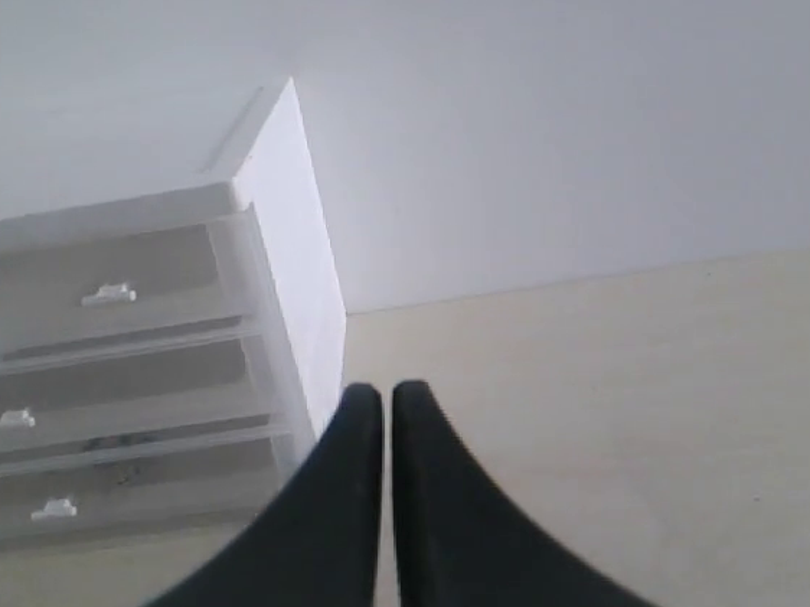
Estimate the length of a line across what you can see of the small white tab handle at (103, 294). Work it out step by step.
True size ~ 3.1 cm
Endpoints: (83, 297), (135, 291)
Apparent size = sqrt((135 - 83)**2 + (297 - 291)**2) = 52 px
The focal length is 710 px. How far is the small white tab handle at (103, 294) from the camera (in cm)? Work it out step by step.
Distance = focal length * true size / apparent size = 710 * 3.1 / 52 = 42.3 cm
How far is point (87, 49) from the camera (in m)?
0.588
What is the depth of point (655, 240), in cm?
66.8
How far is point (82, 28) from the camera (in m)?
0.581
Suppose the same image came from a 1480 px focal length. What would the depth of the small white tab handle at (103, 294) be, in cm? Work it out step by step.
Distance = focal length * true size / apparent size = 1480 * 3.1 / 52 = 88.2 cm
